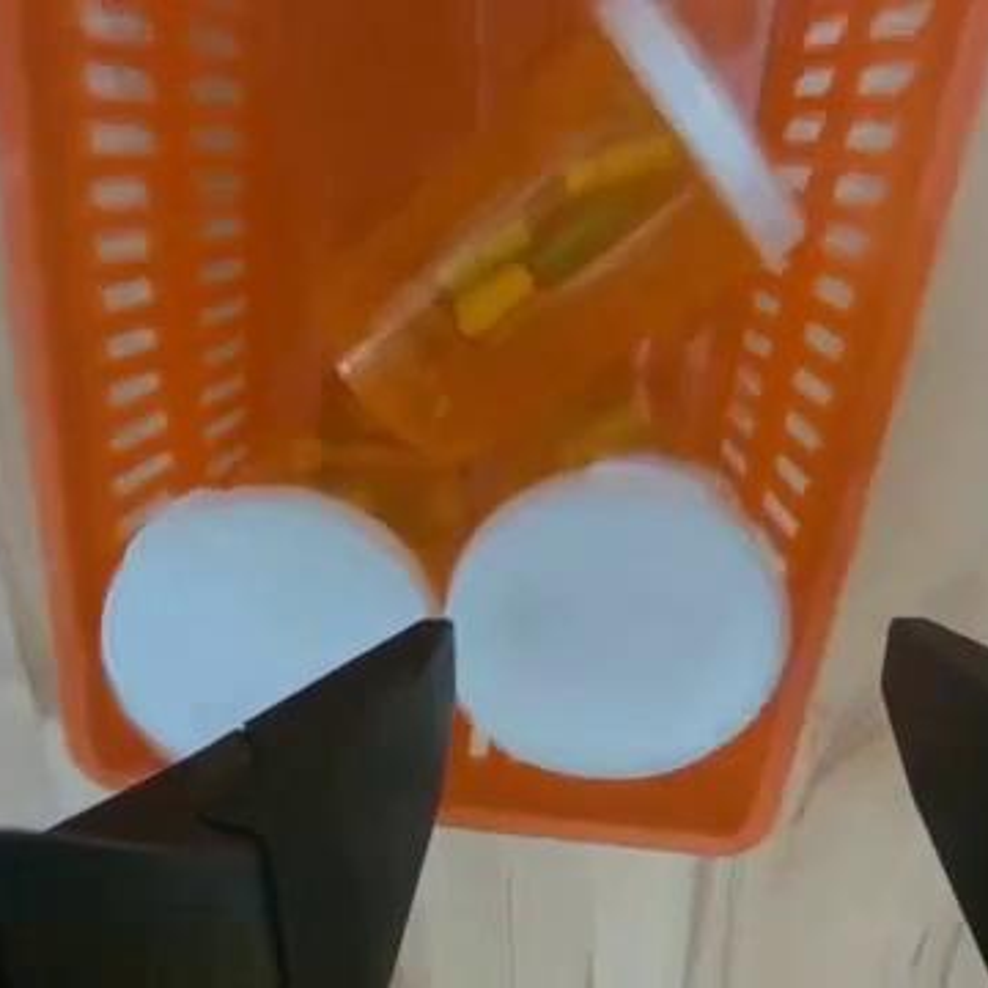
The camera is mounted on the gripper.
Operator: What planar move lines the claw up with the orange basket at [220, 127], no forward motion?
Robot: left by 0.067 m; up by 0.061 m
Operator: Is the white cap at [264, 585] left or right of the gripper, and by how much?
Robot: left by 0.052 m
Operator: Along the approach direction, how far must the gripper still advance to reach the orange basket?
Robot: 0.054 m
